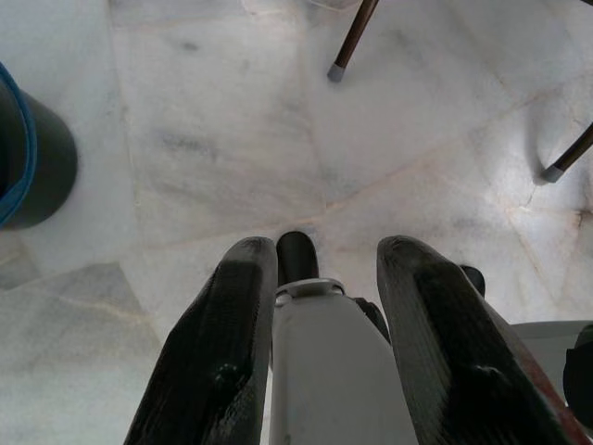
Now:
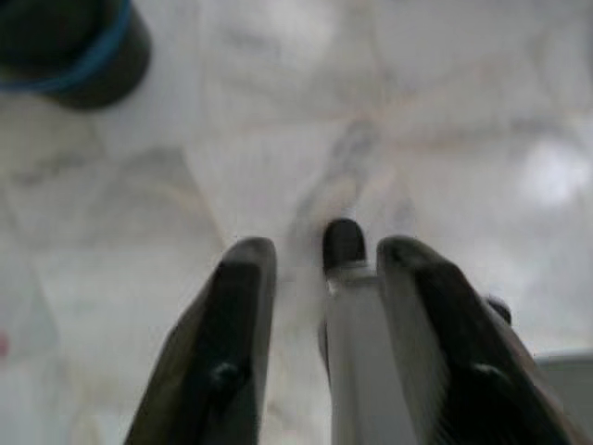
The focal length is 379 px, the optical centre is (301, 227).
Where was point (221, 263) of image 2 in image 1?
on the gripper
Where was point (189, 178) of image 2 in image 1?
[129, 295]
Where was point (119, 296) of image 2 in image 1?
[64, 423]
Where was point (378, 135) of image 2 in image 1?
[321, 240]
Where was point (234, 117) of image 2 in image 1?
[172, 228]
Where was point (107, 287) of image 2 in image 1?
[50, 416]
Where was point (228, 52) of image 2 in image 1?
[160, 157]
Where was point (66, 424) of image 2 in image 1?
out of view
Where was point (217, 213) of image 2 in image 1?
[161, 330]
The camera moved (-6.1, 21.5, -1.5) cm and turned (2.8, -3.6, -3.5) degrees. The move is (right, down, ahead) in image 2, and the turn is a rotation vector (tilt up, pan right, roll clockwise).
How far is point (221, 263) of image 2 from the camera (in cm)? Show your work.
In image 1: it moves with the camera, so can't triangulate
Depth by eye ≈ 8.8 cm
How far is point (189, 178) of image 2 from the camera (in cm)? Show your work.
In image 1: (129, 295)
Lens distortion: small
Corrected for the turn = (129, 295) rotated by (-2.8, 3.6, 3.5) degrees = (151, 302)
Parallax in y = 302 − 178 = 124 px
Pixels from centre = 302 − 227 = 75 px
Depth = (focal length × move down − pixels from centre × move ahead) ÷ parallax = (379 × 21.5 − 75 × (-1.5)) ÷ 124 = (8148.5 − (-112.5)) ÷ 124 = 8261 ÷ 124 = 66.6 cm
